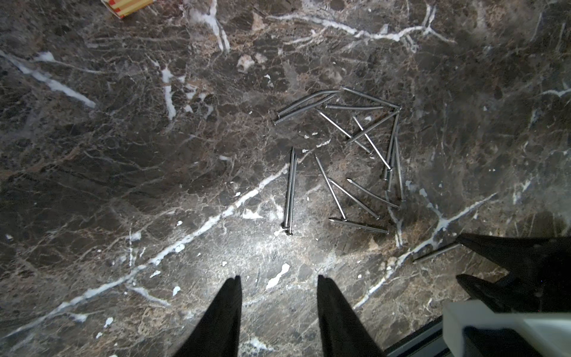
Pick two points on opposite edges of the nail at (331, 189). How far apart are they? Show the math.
Physical size ≈ 7.4 cm
Edge pixels: (314, 152), (345, 219)
Size in the image = √((345 - 314)² + (219 - 152)²) = 74 px
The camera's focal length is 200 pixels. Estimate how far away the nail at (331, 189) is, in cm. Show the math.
Depth = focal length × physical size / size in the image = 200 × 7.4 / 74 = 20.0 cm
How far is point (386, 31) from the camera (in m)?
0.216
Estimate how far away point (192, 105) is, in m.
0.172
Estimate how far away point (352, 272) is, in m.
0.224
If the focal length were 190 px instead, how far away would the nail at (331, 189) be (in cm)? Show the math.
Depth = focal length × physical size / size in the image = 190 × 7.4 / 74 = 19.0 cm
